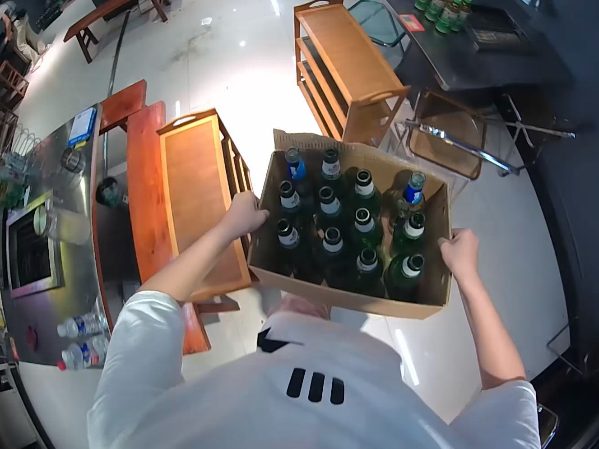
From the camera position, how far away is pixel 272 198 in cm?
56.0

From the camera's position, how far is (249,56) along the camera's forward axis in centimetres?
168.8

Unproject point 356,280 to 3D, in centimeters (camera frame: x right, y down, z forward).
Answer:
(13.2, 13.4, 63.4)

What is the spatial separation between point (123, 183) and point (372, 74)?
1.41 meters

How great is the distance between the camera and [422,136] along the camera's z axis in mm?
1567

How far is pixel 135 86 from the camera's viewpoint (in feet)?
4.09

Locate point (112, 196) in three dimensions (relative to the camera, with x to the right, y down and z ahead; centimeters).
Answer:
(-110.4, -15.1, 134.1)

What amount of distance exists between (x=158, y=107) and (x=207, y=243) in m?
1.16

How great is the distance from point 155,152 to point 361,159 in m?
1.04

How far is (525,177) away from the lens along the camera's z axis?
1474 mm

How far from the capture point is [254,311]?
56.80 inches

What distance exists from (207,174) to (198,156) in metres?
0.08

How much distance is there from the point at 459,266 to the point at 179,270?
0.42 m

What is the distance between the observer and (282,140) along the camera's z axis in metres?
0.52

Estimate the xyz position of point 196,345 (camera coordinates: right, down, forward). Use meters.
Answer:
(-0.429, 0.484, 0.995)

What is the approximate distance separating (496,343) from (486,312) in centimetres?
5.2

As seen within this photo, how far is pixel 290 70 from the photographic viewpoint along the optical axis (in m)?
1.64

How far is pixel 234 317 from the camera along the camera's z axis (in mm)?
1441
